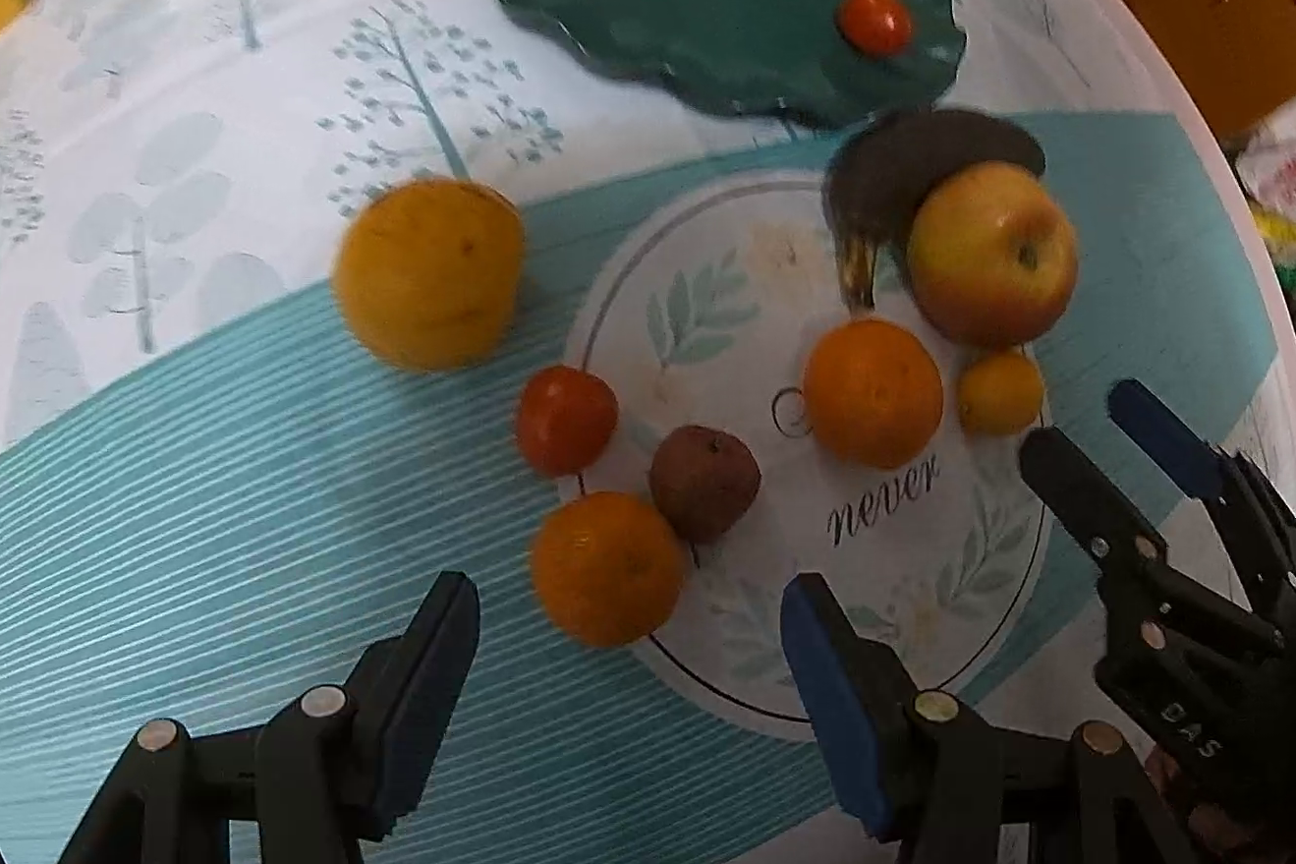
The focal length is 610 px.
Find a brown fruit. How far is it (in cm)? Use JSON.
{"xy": [704, 482], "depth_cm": 15.6}
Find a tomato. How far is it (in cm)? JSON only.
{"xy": [873, 19], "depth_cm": 20.4}
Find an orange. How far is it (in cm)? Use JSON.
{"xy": [607, 567], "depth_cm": 14.2}
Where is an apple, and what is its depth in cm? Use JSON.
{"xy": [991, 253], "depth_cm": 16.3}
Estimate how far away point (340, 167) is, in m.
0.183
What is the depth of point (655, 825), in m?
0.163
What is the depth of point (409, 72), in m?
0.194
